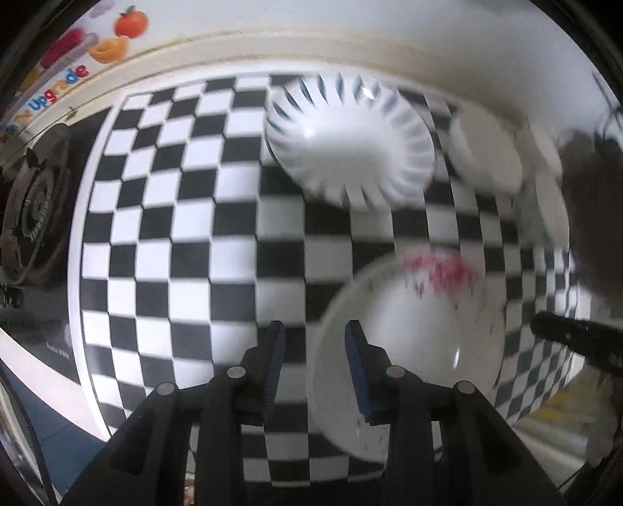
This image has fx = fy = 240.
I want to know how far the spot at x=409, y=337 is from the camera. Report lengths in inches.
Roughly 7.9 inches from the viewpoint.

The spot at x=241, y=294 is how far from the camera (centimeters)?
Roughly 19.4 centimeters from the viewpoint.

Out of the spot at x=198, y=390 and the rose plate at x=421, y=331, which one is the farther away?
The rose plate at x=421, y=331 is deeper.

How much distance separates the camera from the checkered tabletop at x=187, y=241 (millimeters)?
It's 193 millimeters away.

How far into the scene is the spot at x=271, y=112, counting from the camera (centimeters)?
Roughly 20.2 centimeters from the viewpoint.

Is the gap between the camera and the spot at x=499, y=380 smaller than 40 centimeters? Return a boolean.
true

